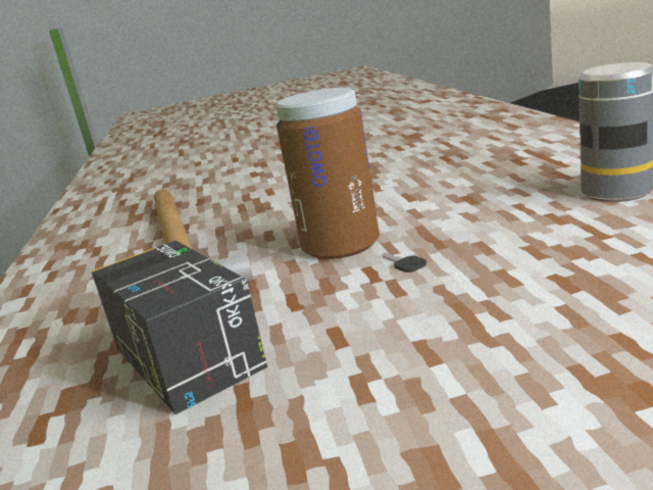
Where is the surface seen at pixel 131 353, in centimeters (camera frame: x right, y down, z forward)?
(-14.2, 7.9, 45.8)

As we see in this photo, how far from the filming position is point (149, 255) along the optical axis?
485mm

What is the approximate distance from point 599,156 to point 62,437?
1.686ft

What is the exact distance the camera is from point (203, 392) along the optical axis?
1.354 ft

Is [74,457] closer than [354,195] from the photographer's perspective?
Yes

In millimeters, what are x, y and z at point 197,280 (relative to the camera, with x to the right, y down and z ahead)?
(-87, 24, 423)

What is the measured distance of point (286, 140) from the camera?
563 mm

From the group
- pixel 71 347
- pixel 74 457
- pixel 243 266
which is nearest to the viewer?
pixel 74 457

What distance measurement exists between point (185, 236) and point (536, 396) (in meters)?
0.42

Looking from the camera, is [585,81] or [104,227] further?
[104,227]

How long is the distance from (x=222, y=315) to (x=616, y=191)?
0.41 m

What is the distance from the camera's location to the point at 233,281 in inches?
16.18

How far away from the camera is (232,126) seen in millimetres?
1384

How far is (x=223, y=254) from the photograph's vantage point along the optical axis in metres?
0.66

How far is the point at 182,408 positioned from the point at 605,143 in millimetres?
446

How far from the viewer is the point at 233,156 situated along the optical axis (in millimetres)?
1092

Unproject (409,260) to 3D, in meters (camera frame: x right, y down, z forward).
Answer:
(0.074, 0.014, 0.555)

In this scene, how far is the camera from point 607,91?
0.57m

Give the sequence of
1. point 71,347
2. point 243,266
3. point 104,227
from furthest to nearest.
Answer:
point 104,227
point 243,266
point 71,347

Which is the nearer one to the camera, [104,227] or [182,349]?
[182,349]

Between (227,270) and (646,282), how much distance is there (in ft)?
0.99

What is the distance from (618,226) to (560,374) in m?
0.23

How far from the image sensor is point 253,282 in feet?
1.90
